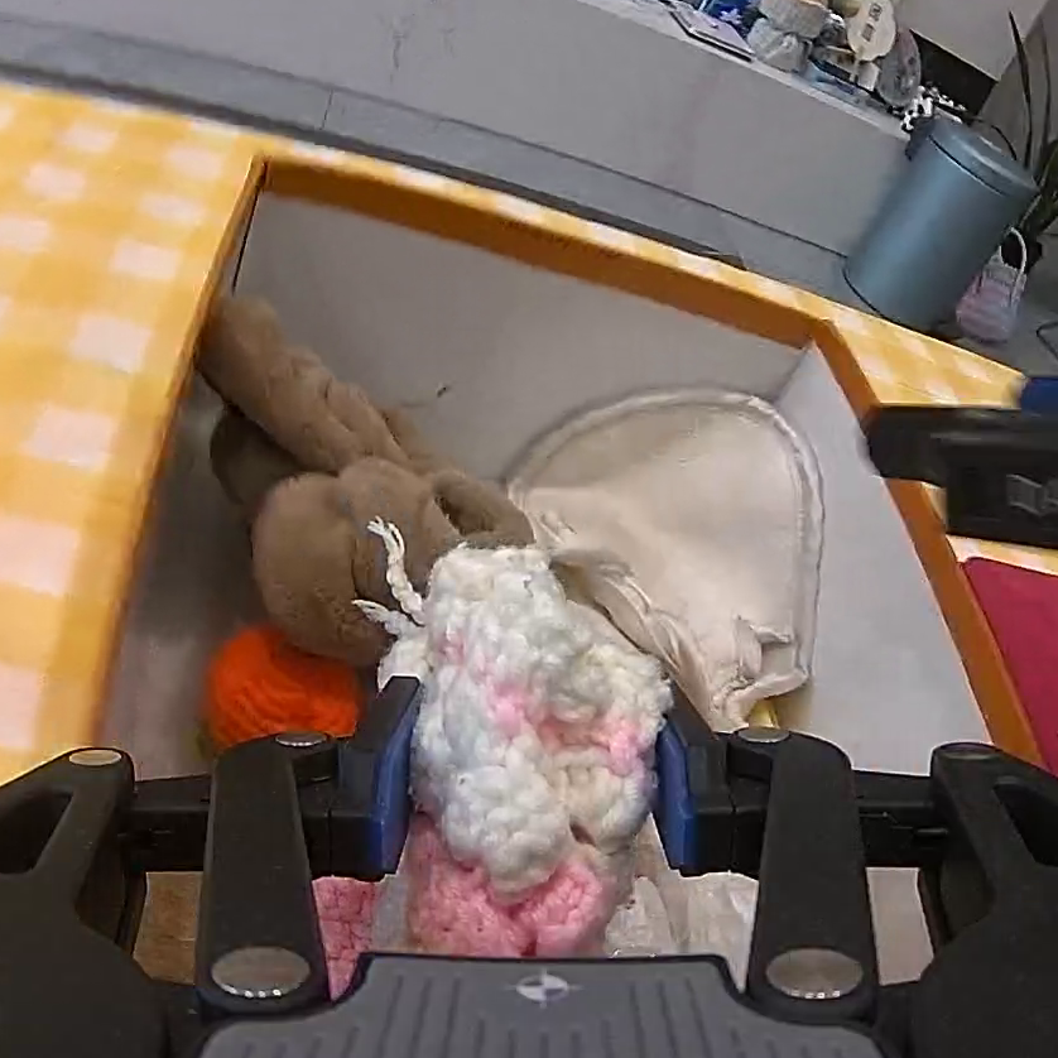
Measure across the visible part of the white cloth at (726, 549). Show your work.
Real size ≈ 11.6 cm
Edge pixels: (589, 412), (812, 635)
Apparent size = sqrt((812 - 589)^2 + (635 - 412)^2) = 315 px
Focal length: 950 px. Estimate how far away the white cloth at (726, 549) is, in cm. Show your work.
Distance = focal length * real size / apparent size = 950 * 11.6 / 315 = 35.0 cm
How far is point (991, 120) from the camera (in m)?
1.936
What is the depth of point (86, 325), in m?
0.344
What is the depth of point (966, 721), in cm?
22.6
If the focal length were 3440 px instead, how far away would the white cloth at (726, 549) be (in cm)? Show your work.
Distance = focal length * real size / apparent size = 3440 * 11.6 / 315 = 126.7 cm
